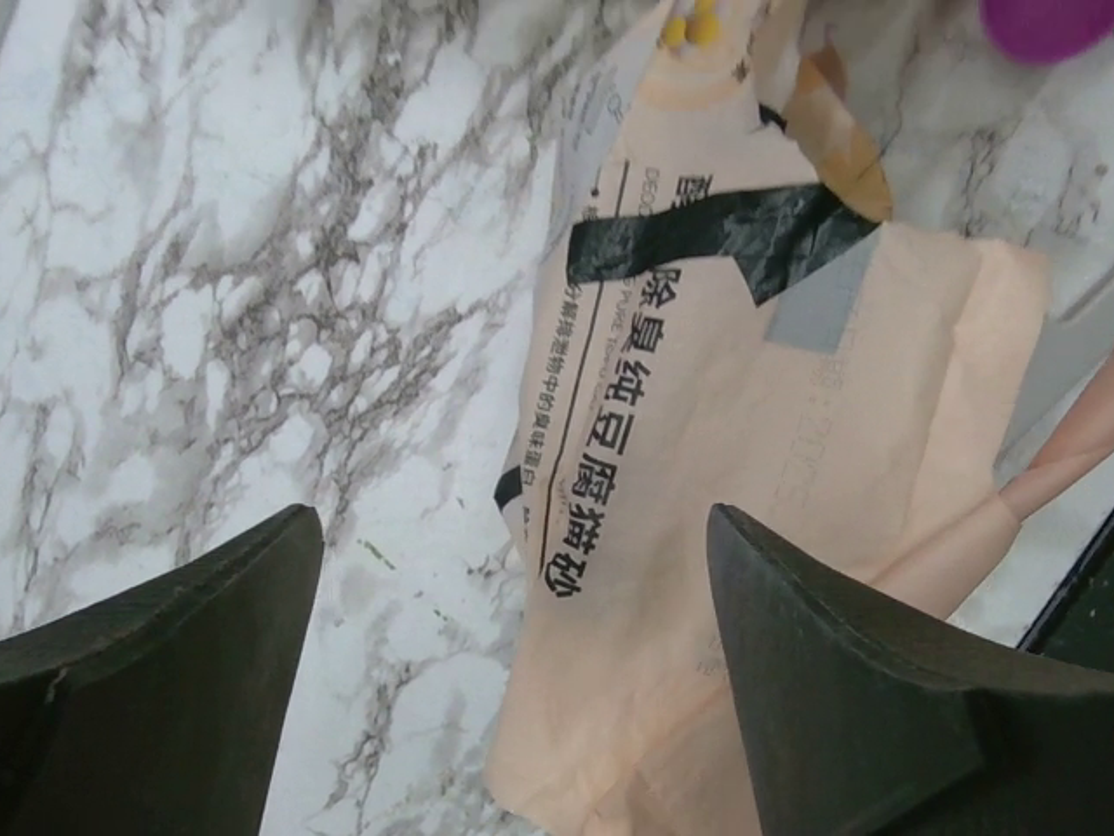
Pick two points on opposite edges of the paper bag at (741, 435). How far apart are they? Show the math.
Physical span ≈ 11.8 cm
Edge pixels: (522, 394), (993, 483)
Span in pixels = √((993 − 522)² + (483 − 394)²) = 479 px
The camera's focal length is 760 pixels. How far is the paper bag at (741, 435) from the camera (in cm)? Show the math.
Distance from the camera = focal length × physical span / span in pixels = 760 × 11.8 / 479 = 18.7 cm
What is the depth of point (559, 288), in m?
0.212
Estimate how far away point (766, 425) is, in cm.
17.8
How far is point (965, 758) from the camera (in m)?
0.060
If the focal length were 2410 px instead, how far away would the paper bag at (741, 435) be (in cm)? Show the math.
Distance from the camera = focal length × physical span / span in pixels = 2410 × 11.8 / 479 = 59.4 cm
